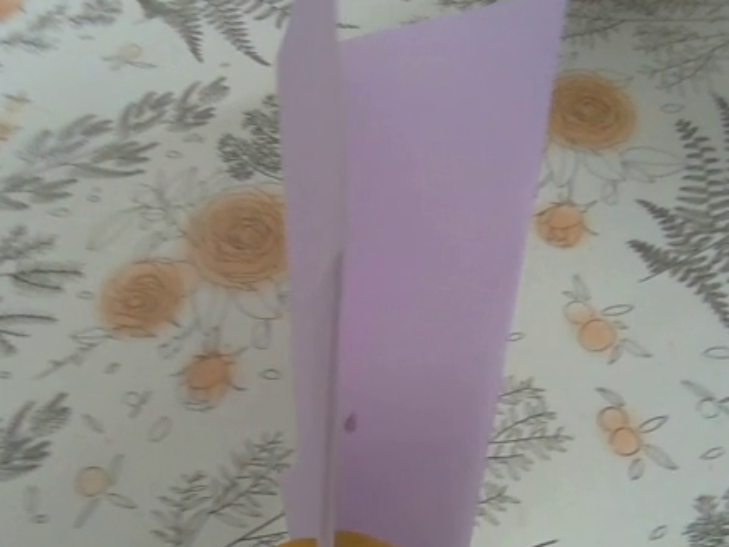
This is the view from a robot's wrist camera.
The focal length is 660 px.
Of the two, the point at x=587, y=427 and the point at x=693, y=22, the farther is the point at x=693, y=22.
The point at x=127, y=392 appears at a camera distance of 209 mm.
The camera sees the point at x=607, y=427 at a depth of 216 mm.
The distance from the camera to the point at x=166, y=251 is 234 mm.
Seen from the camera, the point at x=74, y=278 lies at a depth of 226 mm.
